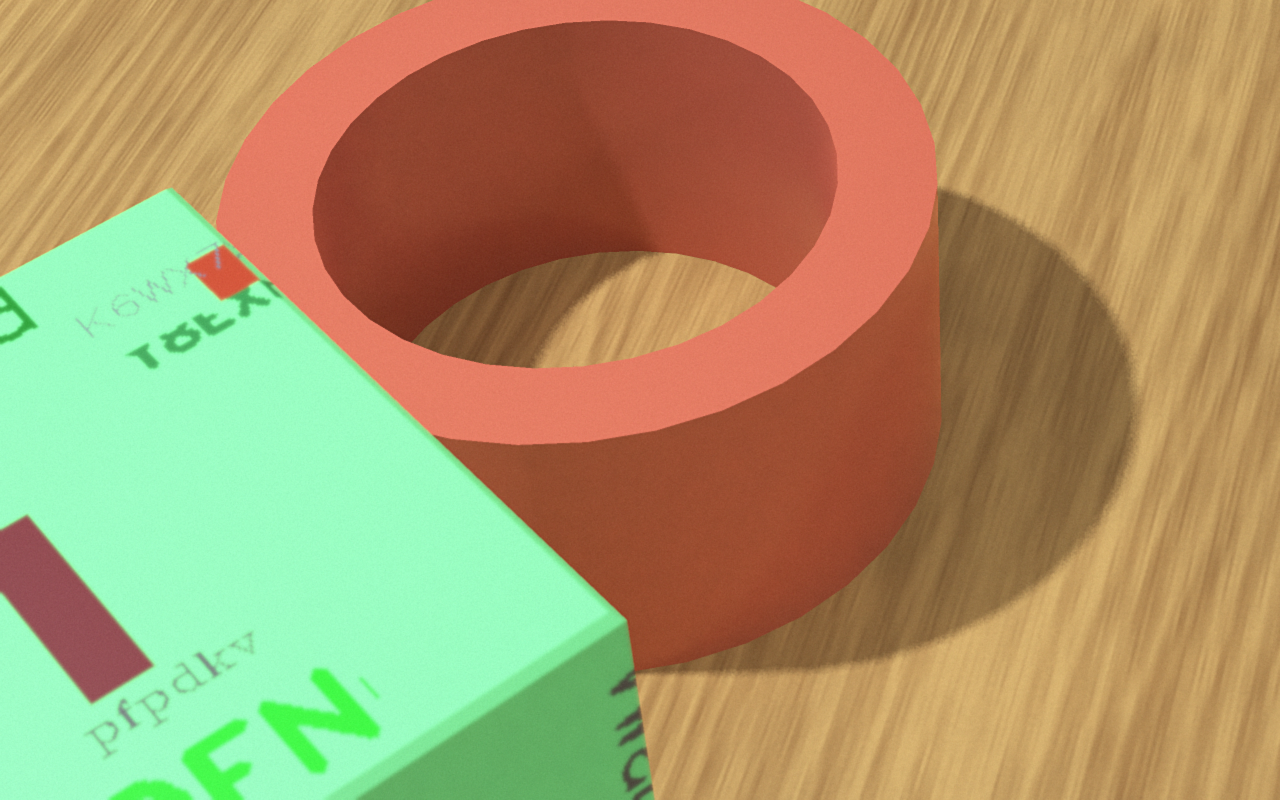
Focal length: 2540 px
**what is distance between the surface at (61, 359) and the surface at (395, 671)
Tell me briefly.**
Around 0.043 m, point to point.

**At what distance from the camera does the surface at (61, 359) appear? Tell me briefly.**
Close to 0.193 m.

**Is the distance from the camera to the surface at (823, 3) smaller than the distance from the camera to the surface at (252, 207)?**
nope

